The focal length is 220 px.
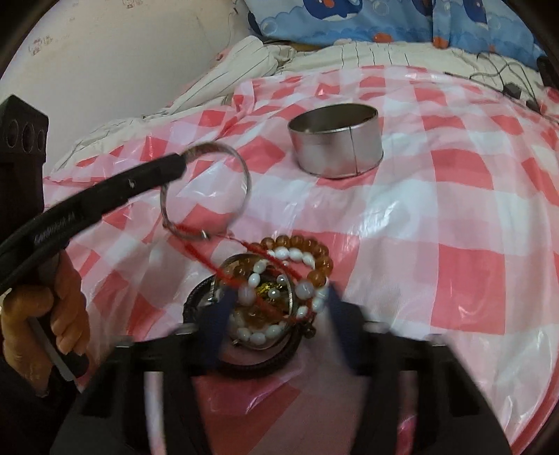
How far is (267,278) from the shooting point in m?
0.137

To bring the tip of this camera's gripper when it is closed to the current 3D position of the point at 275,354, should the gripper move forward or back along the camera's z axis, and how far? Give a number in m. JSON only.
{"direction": "back", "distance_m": 0.021}

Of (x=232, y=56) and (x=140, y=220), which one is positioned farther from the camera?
(x=232, y=56)

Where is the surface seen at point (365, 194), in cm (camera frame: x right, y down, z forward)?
(6.8, -3.3, 16.2)

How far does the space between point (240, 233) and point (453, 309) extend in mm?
169

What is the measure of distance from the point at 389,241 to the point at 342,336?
0.079 meters

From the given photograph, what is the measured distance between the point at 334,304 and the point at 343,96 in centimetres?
40.8

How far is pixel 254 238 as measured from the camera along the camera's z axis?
17.4 centimetres

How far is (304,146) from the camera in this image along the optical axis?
19.4 centimetres

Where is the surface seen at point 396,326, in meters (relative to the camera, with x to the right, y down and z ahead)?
(0.063, 0.049, 0.098)

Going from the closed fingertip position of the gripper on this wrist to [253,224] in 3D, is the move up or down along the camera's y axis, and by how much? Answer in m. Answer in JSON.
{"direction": "up", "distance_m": 0.046}

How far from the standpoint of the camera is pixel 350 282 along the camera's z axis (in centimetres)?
12.6

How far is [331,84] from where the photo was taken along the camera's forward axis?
0.403 meters

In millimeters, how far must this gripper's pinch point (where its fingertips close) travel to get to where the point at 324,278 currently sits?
28

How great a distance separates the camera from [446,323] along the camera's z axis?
85 mm

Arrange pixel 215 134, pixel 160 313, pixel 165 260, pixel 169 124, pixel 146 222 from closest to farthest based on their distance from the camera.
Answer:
pixel 160 313 → pixel 165 260 → pixel 146 222 → pixel 215 134 → pixel 169 124

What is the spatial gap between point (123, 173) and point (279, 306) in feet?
0.458

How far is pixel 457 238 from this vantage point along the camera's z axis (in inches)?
4.22

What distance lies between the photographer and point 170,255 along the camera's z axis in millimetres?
193

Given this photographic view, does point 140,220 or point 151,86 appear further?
point 151,86

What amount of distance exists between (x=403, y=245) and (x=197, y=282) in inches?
6.09

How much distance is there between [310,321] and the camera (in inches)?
4.62

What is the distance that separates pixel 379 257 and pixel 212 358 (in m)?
0.111

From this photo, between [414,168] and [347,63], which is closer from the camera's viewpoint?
[414,168]

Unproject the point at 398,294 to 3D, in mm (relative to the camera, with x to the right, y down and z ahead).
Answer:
(68, 34, 108)

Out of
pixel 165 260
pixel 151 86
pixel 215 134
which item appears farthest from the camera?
pixel 151 86

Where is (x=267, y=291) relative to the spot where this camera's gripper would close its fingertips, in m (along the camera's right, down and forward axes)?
(-0.009, -0.002, 0.001)
